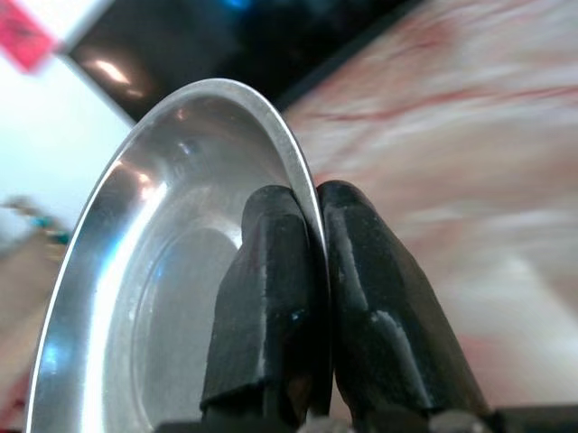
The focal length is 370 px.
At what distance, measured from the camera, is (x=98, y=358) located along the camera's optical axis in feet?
0.64

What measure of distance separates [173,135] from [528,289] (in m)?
0.18

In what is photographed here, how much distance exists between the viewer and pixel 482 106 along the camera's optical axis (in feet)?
1.07

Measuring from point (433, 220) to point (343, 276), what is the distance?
21.7 cm

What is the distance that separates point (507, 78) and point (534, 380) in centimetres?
28.6

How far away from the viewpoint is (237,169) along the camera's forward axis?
146mm

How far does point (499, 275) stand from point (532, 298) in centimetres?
2.2

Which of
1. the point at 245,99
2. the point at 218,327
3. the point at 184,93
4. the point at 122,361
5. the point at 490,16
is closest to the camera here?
the point at 218,327

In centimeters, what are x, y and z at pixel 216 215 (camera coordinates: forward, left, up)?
(16.1, 3.2, -0.1)

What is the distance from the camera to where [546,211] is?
0.666ft

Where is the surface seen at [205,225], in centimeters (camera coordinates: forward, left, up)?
(16.7, 3.8, -0.6)

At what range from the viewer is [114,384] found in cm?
18.4

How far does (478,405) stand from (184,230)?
0.486 feet

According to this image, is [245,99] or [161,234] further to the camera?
[161,234]

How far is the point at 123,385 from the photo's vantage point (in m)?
0.18

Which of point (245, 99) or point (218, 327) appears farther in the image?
point (245, 99)

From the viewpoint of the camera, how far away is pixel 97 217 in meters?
0.20

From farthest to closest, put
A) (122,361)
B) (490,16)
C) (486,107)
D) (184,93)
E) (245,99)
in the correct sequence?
(490,16)
(486,107)
(122,361)
(184,93)
(245,99)

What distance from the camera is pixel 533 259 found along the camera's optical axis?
0.19m

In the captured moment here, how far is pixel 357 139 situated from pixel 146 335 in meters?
0.35

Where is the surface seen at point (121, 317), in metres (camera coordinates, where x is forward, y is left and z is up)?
(0.200, 0.092, -0.057)

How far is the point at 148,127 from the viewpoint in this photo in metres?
0.17

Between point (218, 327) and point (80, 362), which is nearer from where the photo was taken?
point (218, 327)
